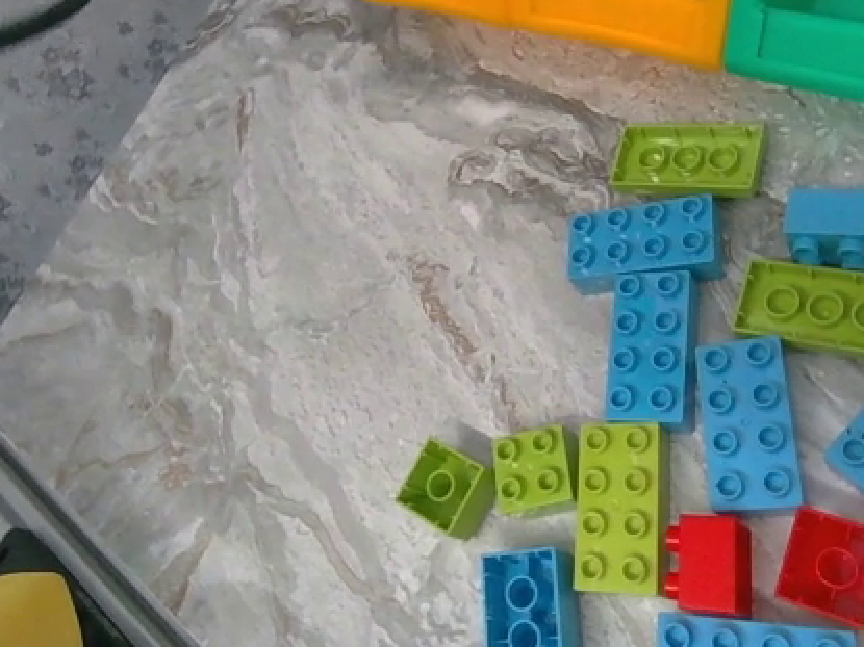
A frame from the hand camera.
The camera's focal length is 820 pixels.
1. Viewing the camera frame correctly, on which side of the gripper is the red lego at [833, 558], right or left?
Right.
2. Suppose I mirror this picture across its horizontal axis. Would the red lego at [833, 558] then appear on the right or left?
Right.
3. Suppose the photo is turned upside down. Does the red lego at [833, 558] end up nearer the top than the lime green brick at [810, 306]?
Yes.
